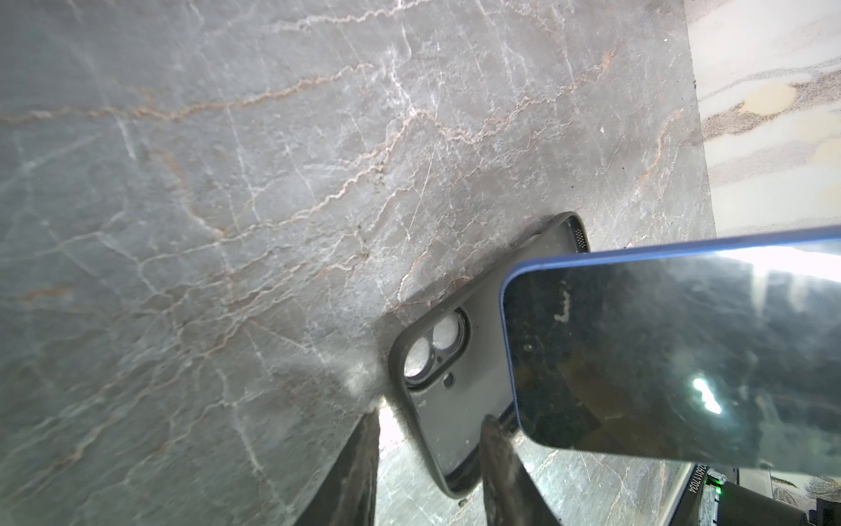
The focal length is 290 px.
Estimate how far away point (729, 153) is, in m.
0.43
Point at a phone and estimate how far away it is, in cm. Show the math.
Position in the image: (676, 347)
Opposite edges: (670, 245), (670, 458)
Size in pixels = 458 - 245 = 213 px
Physical size ≈ 6.5 cm
Distance from the camera = focal length · physical size / size in pixels = 290 · 6.5 / 213 = 8.8 cm
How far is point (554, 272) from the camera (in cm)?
9.1
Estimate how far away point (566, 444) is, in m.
0.10
